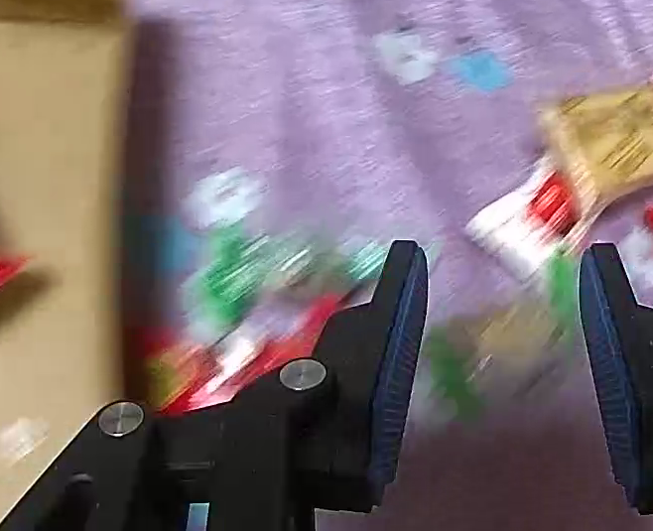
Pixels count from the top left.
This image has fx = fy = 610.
Input: What's the distance to the spot at (441, 222) from the camera position? (in cm) Say it as you would aloud.
Output: twenty centimetres
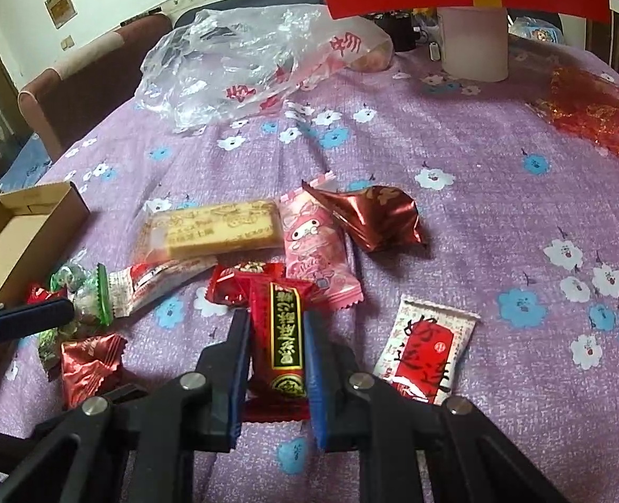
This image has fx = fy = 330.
Input: What's the distance to the spot at (92, 218) from the camera position? (in cm) Say it as you would aloud.
Output: twenty-six centimetres
